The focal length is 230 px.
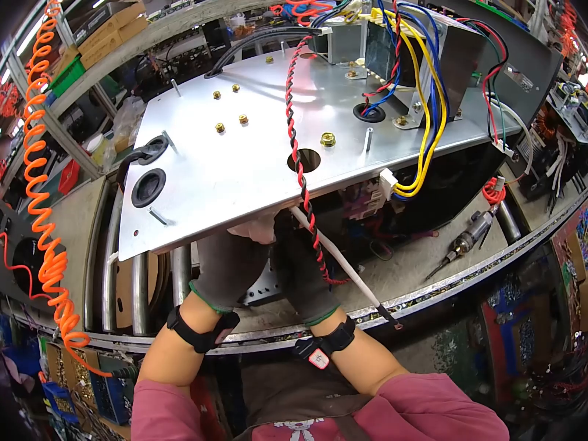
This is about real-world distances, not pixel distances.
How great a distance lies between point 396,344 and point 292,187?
113.3 centimetres

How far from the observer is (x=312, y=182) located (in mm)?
152

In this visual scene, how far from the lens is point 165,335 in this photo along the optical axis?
0.724 ft

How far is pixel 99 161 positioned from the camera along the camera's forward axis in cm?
67.6

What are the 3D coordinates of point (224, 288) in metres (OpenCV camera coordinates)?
(-0.077, 0.075, 0.236)

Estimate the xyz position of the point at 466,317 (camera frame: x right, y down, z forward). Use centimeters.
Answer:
(94.3, 53.7, 88.2)

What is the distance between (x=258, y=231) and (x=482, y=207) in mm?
566

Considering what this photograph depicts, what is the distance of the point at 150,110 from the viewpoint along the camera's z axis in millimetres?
247

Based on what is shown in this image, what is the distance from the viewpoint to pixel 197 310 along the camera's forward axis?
0.229 meters

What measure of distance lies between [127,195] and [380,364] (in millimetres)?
399

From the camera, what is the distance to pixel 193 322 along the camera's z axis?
22.7 cm

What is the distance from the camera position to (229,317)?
0.298m

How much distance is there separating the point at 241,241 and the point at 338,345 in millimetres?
213

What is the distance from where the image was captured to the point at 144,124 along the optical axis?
0.235 metres

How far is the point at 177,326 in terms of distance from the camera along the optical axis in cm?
22.5

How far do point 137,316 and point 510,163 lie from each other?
117.3 centimetres

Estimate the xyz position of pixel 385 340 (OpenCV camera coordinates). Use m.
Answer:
(0.443, 0.588, 0.932)
